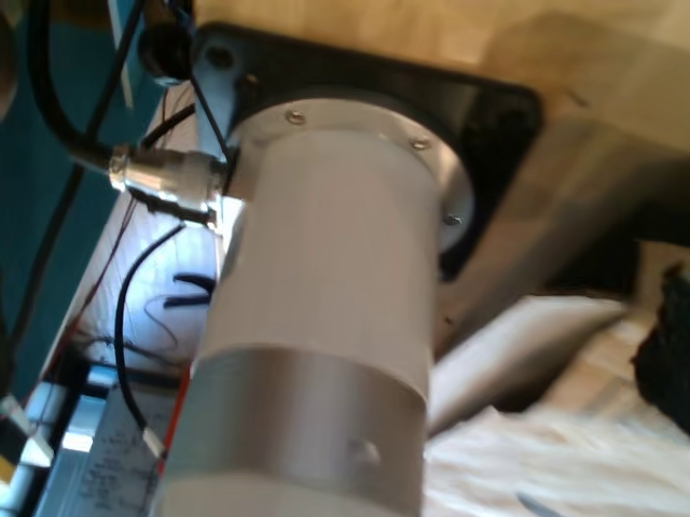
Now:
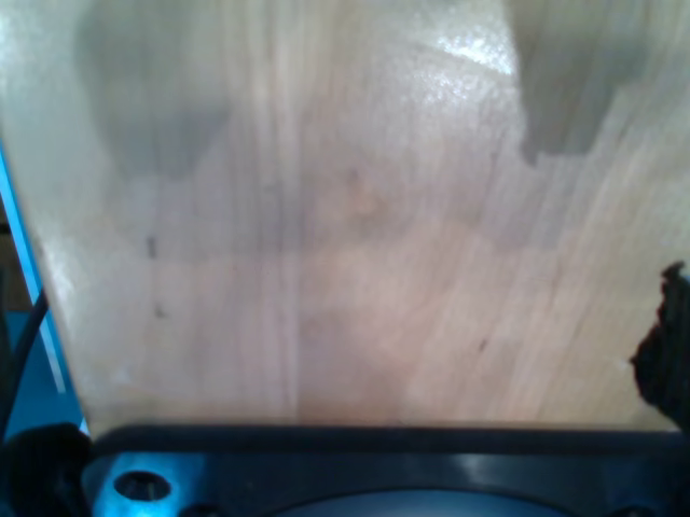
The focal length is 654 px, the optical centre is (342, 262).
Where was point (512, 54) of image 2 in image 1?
out of view
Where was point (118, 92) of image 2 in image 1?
out of view
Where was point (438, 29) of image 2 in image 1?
out of view
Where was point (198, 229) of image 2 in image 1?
out of view
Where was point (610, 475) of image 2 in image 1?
[459, 98]
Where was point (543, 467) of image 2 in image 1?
[425, 86]
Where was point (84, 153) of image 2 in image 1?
out of view
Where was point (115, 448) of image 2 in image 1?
[209, 31]
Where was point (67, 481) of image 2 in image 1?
[180, 52]
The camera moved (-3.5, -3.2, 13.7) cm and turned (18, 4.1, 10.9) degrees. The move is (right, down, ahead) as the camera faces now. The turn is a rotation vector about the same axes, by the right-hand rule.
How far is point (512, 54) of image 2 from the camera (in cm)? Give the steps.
Same point in image 1: out of view, so can't triangulate
Estimated depth ≈ 8.9 cm
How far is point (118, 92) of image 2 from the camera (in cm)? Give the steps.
Same point in image 1: out of view, so can't triangulate
Estimated depth ≈ 9.1 cm
